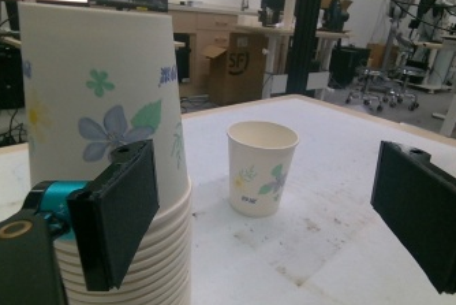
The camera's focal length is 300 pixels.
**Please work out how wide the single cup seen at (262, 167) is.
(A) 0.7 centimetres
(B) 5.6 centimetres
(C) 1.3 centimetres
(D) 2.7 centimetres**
(B) 5.6 centimetres

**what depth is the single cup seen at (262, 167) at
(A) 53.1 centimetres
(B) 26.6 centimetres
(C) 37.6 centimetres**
(B) 26.6 centimetres

